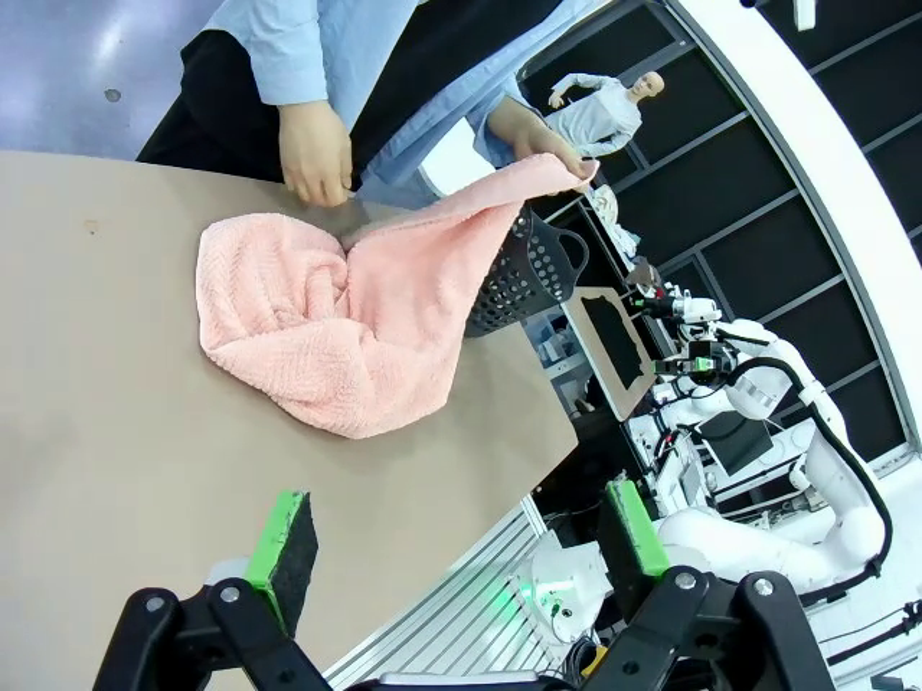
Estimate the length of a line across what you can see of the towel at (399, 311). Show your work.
Real span ≈ 26.4 cm
Edges: (381, 224), (421, 418)
Span in the image = √((421 - 381)² + (418 - 224)²) = 198 px
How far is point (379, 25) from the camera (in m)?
0.527
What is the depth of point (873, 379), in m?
3.831
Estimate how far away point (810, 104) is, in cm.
363.5
